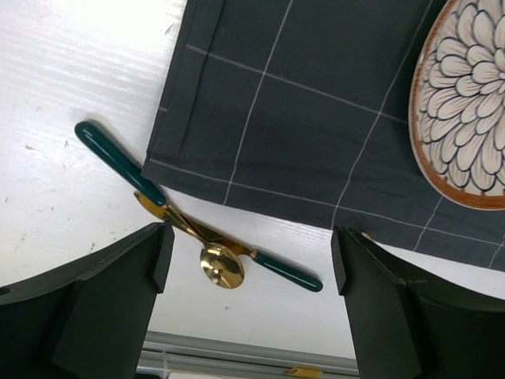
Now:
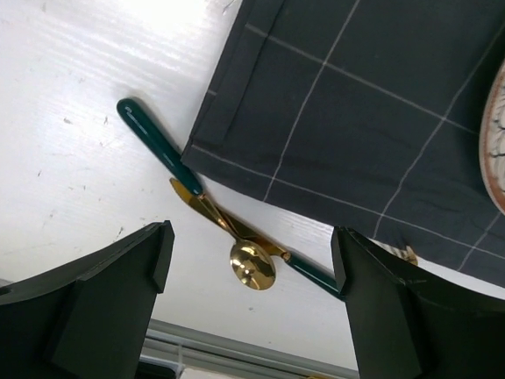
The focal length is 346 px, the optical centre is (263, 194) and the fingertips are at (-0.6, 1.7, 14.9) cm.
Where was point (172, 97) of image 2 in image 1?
[127, 117]
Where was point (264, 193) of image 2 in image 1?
[223, 197]
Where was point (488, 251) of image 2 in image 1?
[439, 230]
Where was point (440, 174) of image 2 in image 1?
[384, 163]
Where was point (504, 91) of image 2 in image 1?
[427, 84]
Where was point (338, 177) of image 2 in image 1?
[292, 176]
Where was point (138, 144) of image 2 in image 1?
[100, 163]
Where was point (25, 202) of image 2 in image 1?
out of view
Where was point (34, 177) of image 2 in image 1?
[2, 204]
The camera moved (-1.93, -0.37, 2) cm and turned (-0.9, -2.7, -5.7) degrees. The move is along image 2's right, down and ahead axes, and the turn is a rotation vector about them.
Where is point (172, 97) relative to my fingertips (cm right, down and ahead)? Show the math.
Same point in image 1: (127, 117)
Lens distortion: small
Without the rotation = (127, 117) rotated by (0.9, 2.7, 5.7) degrees = (153, 100)
Shift in x = 153 - 172 = -19 px
Pixels from centre = 153 - 263 = -110 px
Depth = (focal length * move right - pixels from centre * move ahead) / shift = (346 * (-1.93) - (-110) * 2) / (-19) = (-667.78 - (-220)) / (-19) = -447.78 / (-19) = 23.6 cm
Right of the camera = (x - centre x) * depth / focal length = (172 - 263) * 23.6 / 346 = -6.2 cm
Down from the camera = (y - centre y) * depth / focal length = (97 - 194) * 23.6 / 346 = -6.6 cm
From the fingertips = (right, down, depth) - fingertips = (-6.2, -6.6, 23.6) - (-0.6, 1.7, 14.9) = (-5.6, -8.3, 8.7) cm
Between the fingers? no
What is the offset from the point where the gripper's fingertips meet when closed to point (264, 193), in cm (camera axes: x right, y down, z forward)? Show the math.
Same point in image 1: (223, 197)
Lens distortion: small
Without the rotation = (223, 197) rotated by (0.9, 2.7, 5.7) degrees = (240, 188)
Shift in x = 240 - 264 = -24 px
Pixels from centre = 240 - 263 = -23 px
Depth = (focal length * move right - pixels from centre * move ahead) / shift = (346 * (-1.93) - (-23) * 2) / (-24) = (-667.78 - (-46)) / (-24) = -621.78 / (-24) = 25.9 cm
Right of the camera = (x - centre x) * depth / focal length = (264 - 263) * 25.9 / 346 = 0.1 cm
Down from the camera = (y - centre y) * depth / focal length = (193 - 194) * 25.9 / 346 = -0.1 cm
From the fingertips = (right, down, depth) - fingertips = (0.1, -0.1, 25.9) - (-0.6, 1.7, 14.9) = (0.7, -1.8, 11.0) cm
Between the fingers? no
